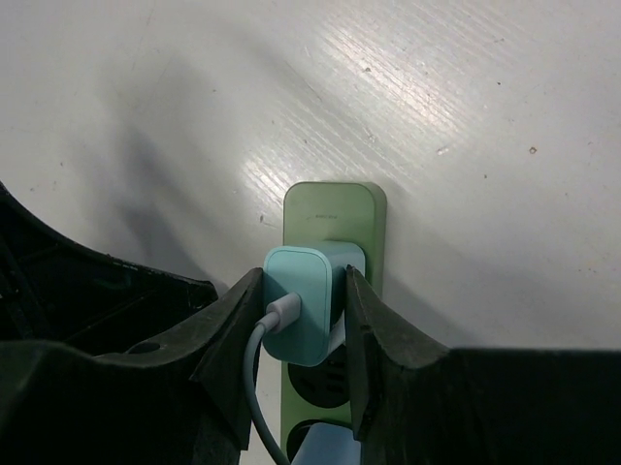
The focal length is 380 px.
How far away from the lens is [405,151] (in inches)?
6.97

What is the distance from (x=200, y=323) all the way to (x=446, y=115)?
0.449ft

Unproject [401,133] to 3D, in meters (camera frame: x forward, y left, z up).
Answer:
(0.177, -0.038, 0.045)

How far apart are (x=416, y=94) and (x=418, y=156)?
0.091 ft

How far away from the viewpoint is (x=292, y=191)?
178mm

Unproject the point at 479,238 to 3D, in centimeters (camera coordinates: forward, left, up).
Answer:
(17.2, -7.3, -0.4)

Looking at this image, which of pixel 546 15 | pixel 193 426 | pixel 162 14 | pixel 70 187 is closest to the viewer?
pixel 193 426

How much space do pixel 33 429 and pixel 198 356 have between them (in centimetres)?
3.8

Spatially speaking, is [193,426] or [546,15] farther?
[546,15]

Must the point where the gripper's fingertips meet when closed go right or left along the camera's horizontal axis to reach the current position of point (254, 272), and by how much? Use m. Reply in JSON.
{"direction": "left", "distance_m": 0.018}

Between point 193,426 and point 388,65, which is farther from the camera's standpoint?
point 388,65

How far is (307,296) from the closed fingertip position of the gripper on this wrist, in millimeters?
17

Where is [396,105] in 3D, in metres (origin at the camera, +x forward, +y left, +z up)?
(0.176, -0.036, 0.058)

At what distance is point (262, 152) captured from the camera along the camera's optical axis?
200 millimetres

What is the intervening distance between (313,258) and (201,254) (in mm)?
110

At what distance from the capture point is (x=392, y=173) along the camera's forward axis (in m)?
0.180

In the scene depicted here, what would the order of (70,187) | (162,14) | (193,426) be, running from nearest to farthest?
(193,426) → (162,14) → (70,187)

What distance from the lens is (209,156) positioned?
8.27 inches

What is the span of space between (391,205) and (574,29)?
3.98 inches

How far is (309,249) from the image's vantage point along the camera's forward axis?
133mm

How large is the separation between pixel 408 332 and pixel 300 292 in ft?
0.181

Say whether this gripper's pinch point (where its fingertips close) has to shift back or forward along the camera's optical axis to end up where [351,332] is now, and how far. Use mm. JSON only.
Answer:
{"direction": "back", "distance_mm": 36}

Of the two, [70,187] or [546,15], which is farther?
[70,187]

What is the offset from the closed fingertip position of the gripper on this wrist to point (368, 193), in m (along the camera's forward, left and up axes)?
(0.010, -0.026, 0.034)

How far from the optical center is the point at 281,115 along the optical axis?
194 mm

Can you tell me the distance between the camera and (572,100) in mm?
154

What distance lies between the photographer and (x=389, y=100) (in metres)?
0.176
